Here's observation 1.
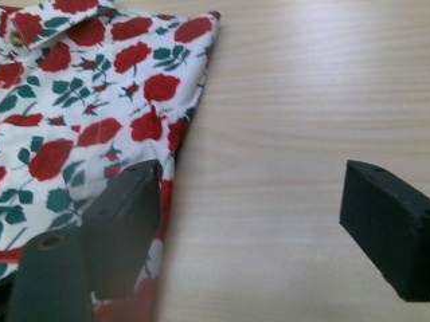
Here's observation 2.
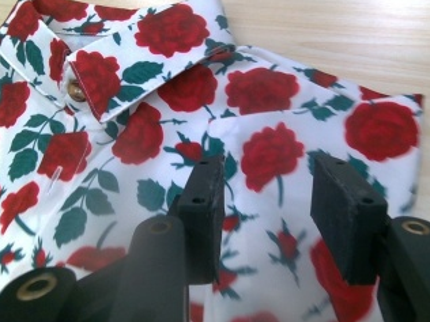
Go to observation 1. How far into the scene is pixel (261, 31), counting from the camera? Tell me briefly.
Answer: Somewhere near 25.0 centimetres.
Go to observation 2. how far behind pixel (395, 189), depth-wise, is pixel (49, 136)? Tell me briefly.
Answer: Just about 6.2 centimetres.
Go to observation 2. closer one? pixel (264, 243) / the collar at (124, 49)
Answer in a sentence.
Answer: Pixel (264, 243) is closer to the camera.
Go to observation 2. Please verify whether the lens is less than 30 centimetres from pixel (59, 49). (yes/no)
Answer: yes
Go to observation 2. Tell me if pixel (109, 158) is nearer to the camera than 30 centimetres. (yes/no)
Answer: yes
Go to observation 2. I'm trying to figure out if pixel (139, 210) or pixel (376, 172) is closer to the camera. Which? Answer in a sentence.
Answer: Pixel (376, 172) is closest.
